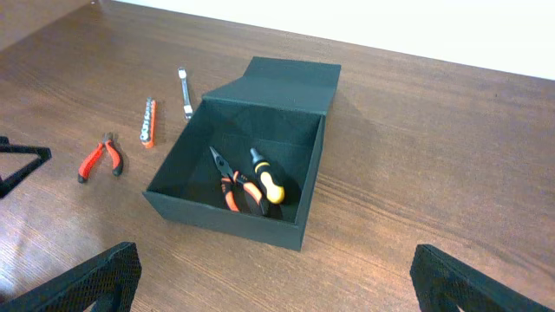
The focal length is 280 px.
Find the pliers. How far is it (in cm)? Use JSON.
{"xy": [231, 178], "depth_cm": 43.2}
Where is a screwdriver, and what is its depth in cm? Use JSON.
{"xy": [270, 183], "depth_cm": 40.4}
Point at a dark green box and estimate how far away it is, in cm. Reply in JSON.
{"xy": [263, 113], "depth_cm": 44.3}
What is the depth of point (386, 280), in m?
0.34
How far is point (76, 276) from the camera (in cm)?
6.8
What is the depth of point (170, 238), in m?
0.40
